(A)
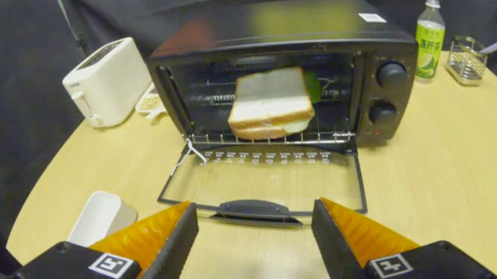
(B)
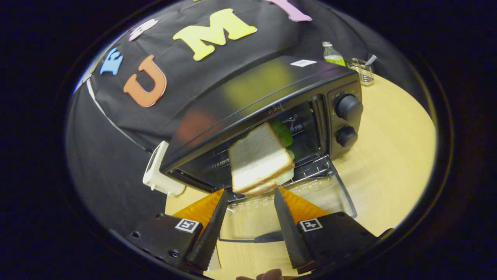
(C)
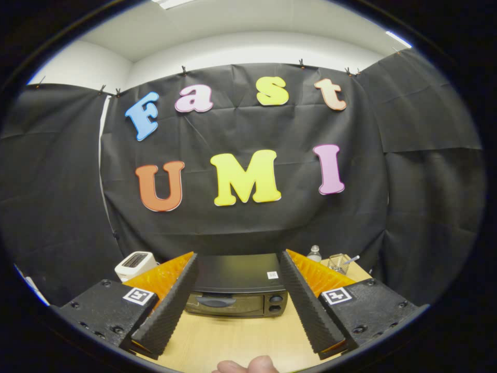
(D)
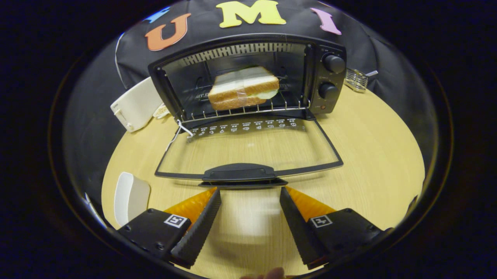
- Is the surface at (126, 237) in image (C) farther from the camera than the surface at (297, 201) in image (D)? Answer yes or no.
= Yes
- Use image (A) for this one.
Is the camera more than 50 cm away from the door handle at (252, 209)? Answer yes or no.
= No
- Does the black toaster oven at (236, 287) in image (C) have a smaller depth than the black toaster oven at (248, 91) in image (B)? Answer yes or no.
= No
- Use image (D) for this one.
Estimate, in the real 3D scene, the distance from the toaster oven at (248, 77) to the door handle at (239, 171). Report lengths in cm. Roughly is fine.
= 17
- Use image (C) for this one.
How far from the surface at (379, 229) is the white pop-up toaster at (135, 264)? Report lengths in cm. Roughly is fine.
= 136
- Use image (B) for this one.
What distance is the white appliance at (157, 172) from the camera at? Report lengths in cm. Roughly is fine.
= 32
